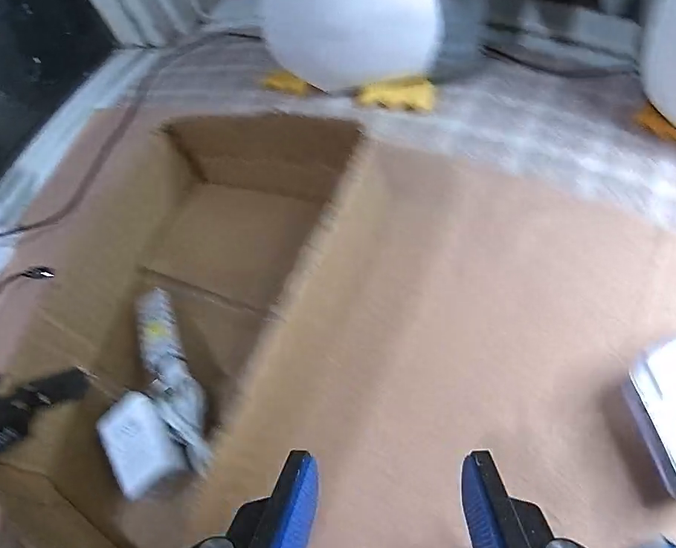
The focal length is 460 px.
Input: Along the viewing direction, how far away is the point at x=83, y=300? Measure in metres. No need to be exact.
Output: ~0.27 m
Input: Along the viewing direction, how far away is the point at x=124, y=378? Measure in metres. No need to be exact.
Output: ~0.27 m
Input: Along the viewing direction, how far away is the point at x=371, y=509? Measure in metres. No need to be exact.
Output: ~0.19 m
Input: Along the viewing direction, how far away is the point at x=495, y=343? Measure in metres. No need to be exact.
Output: ~0.21 m
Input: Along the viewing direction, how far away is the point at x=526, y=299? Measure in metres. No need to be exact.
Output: ~0.22 m
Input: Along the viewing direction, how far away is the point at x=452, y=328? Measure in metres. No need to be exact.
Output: ~0.23 m
